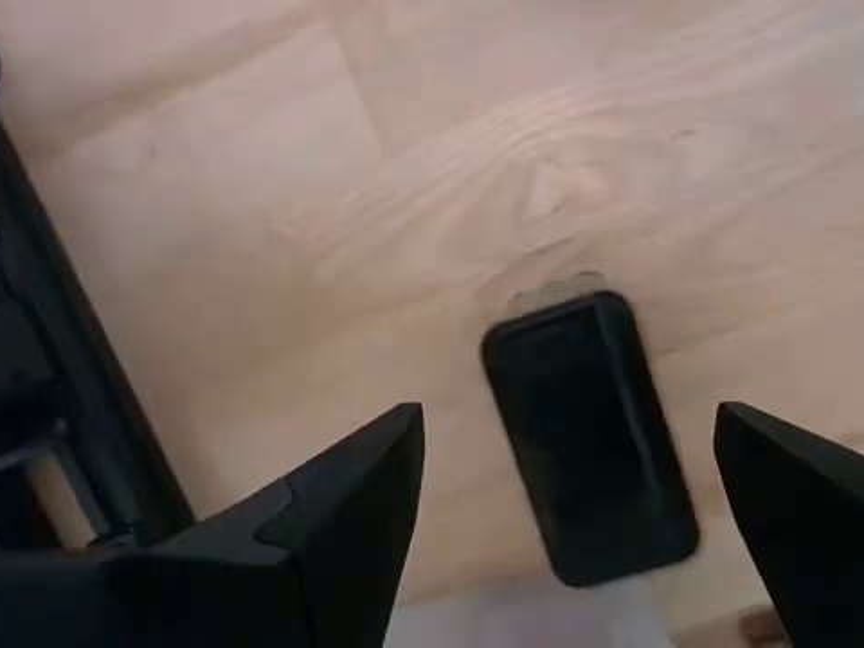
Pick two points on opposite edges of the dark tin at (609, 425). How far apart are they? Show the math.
Actual size ≈ 3.0 cm
Opposite edges: (514, 455), (662, 409)
Size in the image = √((662 - 514)² + (455 - 409)²) = 155 px
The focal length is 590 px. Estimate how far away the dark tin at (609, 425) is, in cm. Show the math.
Depth = focal length · actual size / size in the image = 590 · 3.0 / 155 = 11.4 cm
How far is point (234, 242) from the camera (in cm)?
19.7
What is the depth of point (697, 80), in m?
0.178
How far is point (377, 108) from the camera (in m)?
0.187
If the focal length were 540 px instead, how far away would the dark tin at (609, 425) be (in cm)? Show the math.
Depth = focal length · actual size / size in the image = 540 · 3.0 / 155 = 10.5 cm
